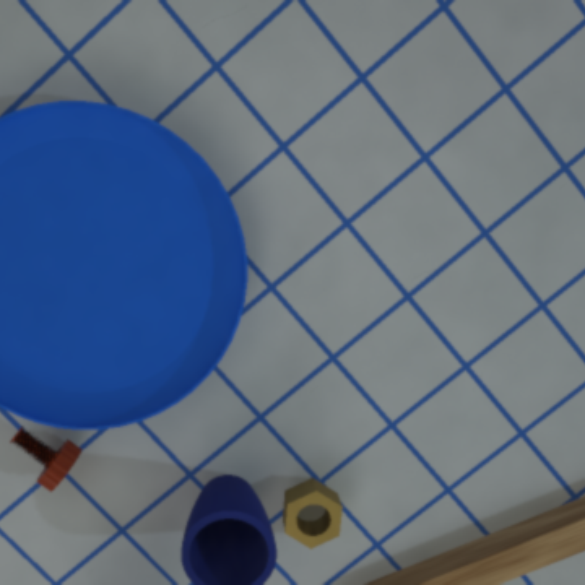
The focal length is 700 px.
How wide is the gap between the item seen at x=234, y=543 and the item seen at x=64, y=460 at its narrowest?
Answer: 7 centimeters.
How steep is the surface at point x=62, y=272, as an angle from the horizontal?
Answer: 0 deg.
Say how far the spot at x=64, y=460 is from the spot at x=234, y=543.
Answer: 11 centimeters.
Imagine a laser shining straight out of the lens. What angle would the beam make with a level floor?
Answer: 77 deg.
